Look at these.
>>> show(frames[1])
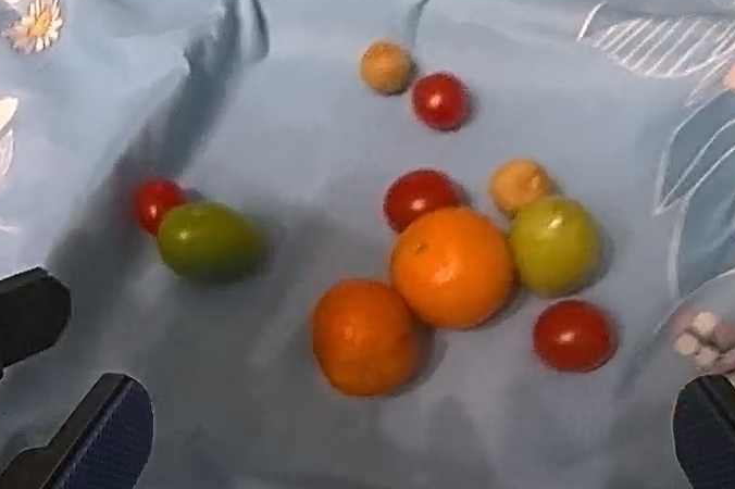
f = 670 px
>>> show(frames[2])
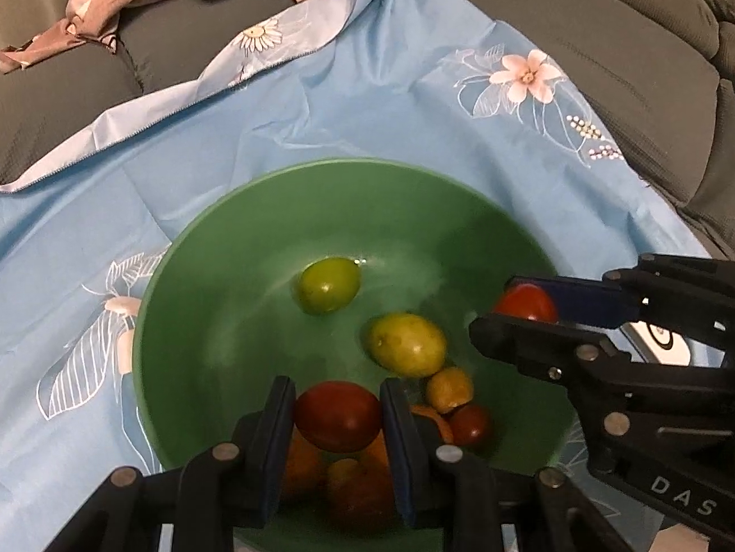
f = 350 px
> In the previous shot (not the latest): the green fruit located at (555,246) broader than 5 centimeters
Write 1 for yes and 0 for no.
0
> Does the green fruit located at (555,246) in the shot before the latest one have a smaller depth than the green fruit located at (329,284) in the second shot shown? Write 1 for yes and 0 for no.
0
